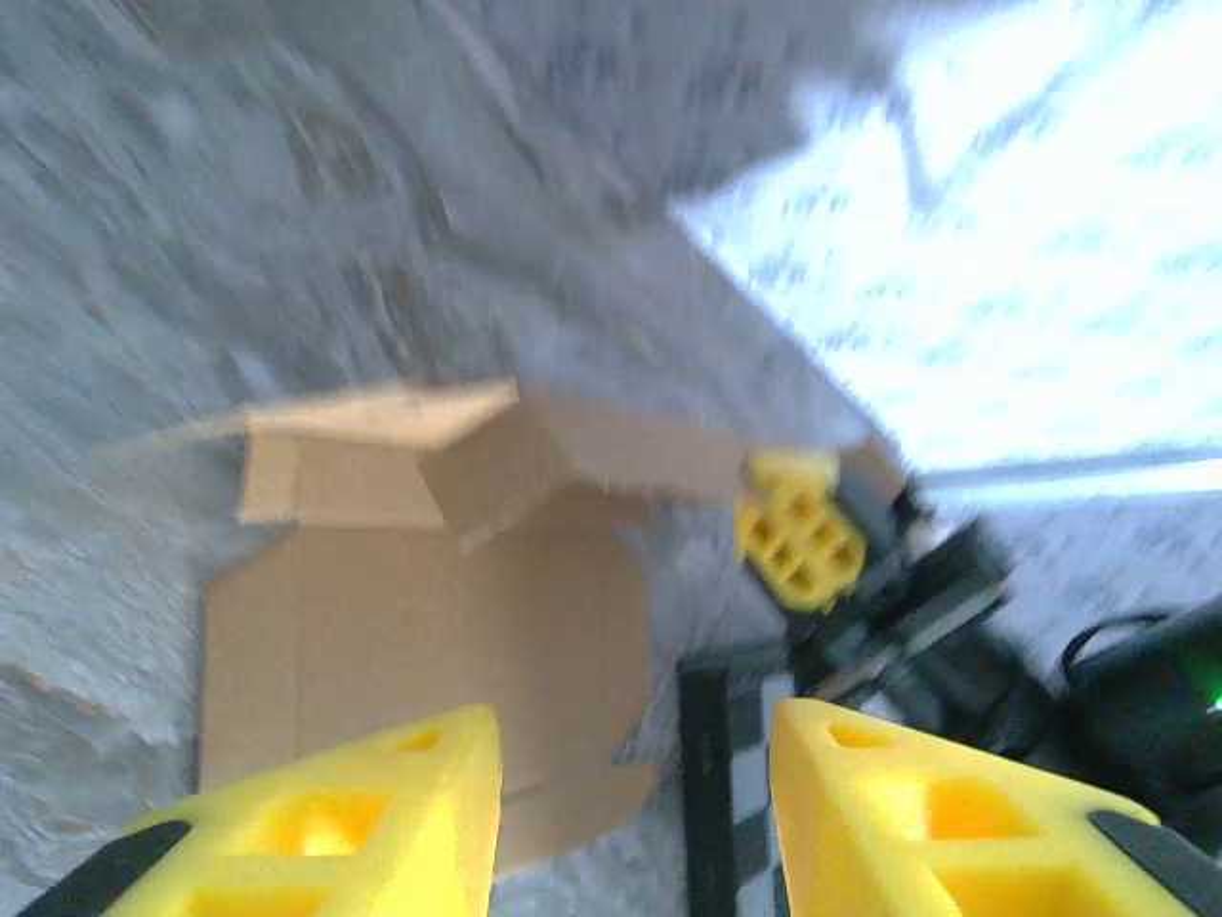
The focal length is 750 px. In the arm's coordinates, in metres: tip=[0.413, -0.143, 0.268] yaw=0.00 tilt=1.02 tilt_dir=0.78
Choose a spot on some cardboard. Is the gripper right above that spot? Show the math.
Cardboard: pixel (455, 568)
Where the gripper would land: (79, 651)
Gap right in the picture ~ 0.158 m
Gap up in the picture ~ 0.035 m
Picture right, in the arm's axes = (cos(yaw), sin(yaw)) = (cos(0.00), sin(0.00)) = (1.000, 0.000)
Picture up, in the arm's axes = (-sin(yaw), cos(yaw)) = (0.000, 1.000)
Move = gap right * picture right + gap up * picture up = 0.158 * (1.000, 0.000) + 0.035 * (0.000, 1.000) = (0.158, 0.035) m
New position = tip + move = (0.413, -0.143) + (0.158, 0.035) = (0.571, -0.108) m
Distance to move = sqrt(0.158**2 + 0.035**2) = 0.162 m
Lined up (within 0.02 m)? 0.162 >= 0.02, so no
